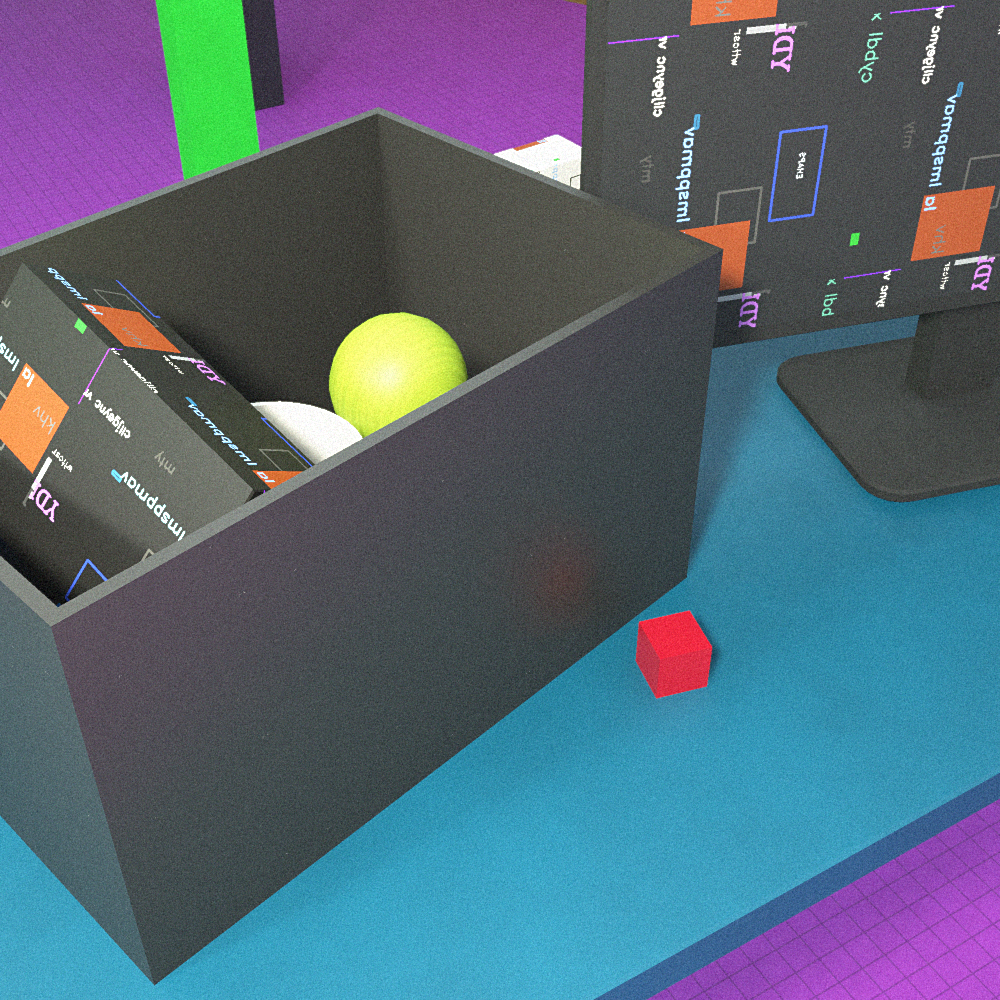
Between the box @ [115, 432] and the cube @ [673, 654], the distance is 318 mm.
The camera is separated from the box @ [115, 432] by 557 mm.
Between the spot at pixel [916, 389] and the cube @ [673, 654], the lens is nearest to the cube @ [673, 654].
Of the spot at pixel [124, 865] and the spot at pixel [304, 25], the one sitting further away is the spot at pixel [304, 25].
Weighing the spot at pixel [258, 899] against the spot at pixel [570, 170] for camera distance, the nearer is the spot at pixel [258, 899].
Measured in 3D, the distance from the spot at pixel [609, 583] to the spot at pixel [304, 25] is 3797 mm.
